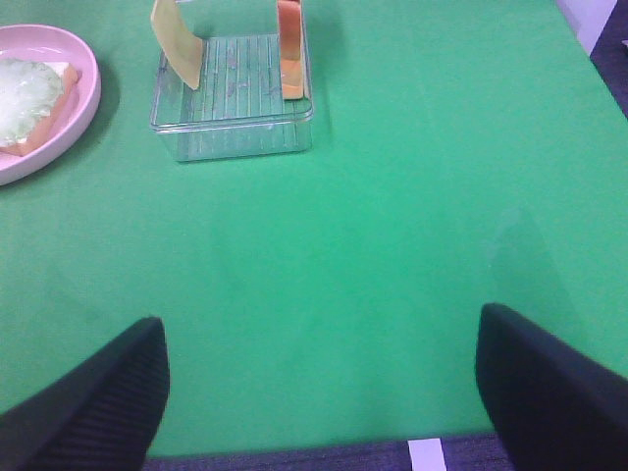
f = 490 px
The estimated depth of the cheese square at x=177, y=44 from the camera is 47.1 centimetres.
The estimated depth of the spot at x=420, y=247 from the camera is 37.7 centimetres.
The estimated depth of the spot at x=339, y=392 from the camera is 32.1 centimetres.
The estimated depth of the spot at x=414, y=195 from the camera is 40.4 centimetres.
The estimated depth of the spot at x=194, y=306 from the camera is 35.9 centimetres.
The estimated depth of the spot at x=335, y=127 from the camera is 45.2 centimetres.
